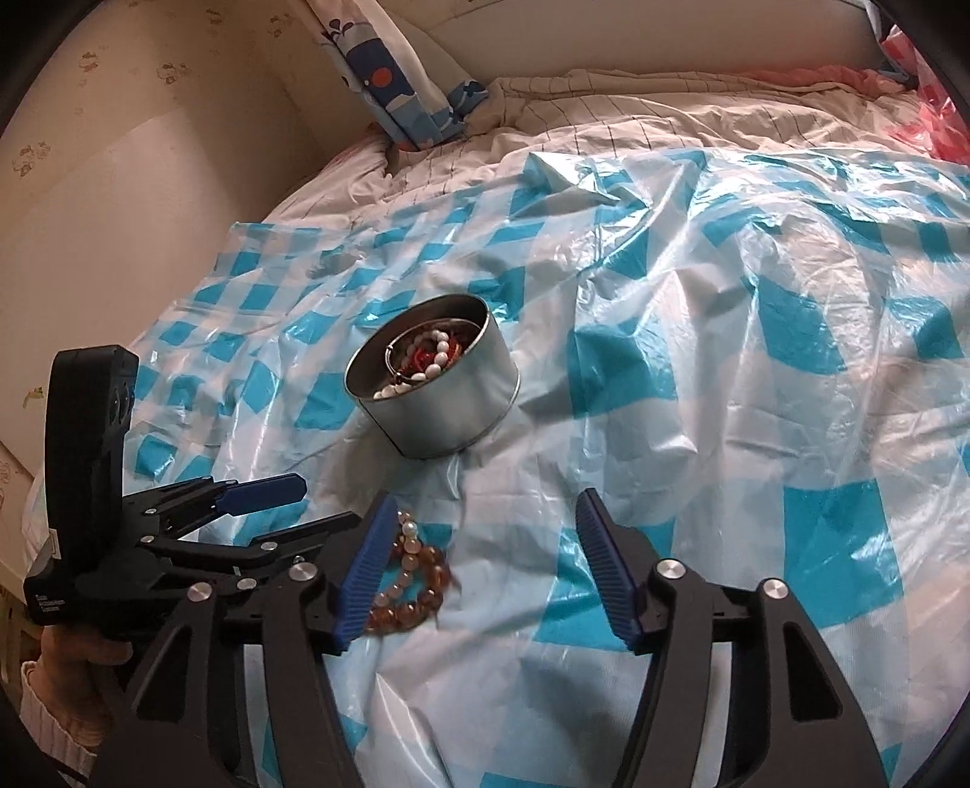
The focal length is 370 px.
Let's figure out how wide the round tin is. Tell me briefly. About 85 mm.
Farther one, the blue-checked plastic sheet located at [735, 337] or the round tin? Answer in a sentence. The round tin sits farther back.
